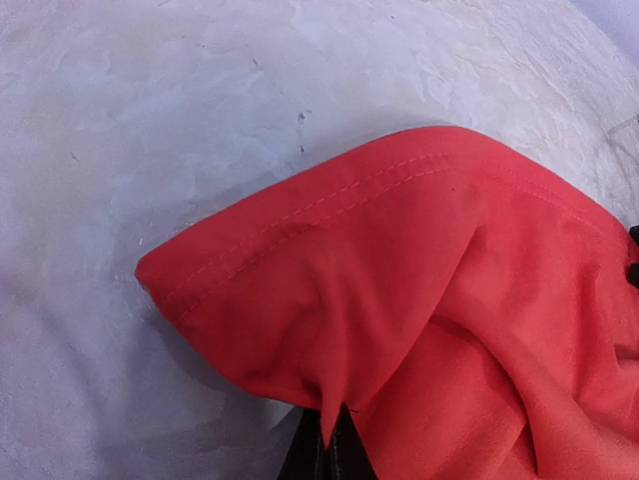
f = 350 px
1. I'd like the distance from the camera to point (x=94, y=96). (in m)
0.10 meters, roughly.
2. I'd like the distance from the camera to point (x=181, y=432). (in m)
0.08 meters, roughly.
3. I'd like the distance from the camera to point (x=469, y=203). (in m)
0.12 meters, roughly.
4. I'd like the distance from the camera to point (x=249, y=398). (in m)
0.09 meters, roughly.
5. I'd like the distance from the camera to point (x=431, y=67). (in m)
0.15 meters, roughly.
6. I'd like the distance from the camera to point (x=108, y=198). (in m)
0.09 meters, roughly.
